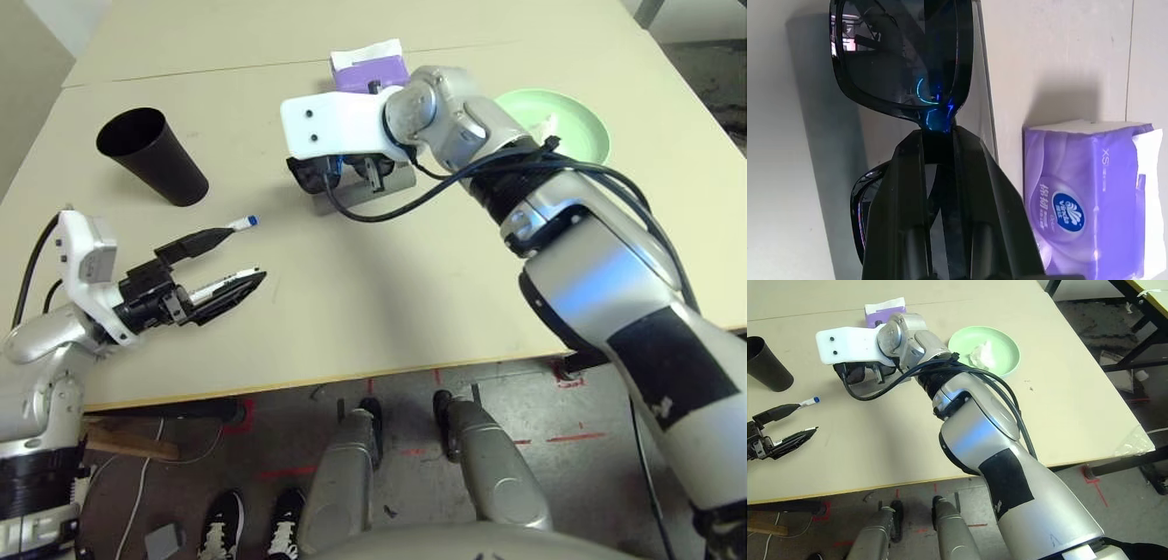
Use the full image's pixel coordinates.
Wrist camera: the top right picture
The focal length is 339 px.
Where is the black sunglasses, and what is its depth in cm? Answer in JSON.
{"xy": [901, 37], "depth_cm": 12.5}
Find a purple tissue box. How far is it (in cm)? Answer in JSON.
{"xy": [1091, 206], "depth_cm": 22.3}
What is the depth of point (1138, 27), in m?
0.376
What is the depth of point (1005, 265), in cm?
7.2
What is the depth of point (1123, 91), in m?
0.360
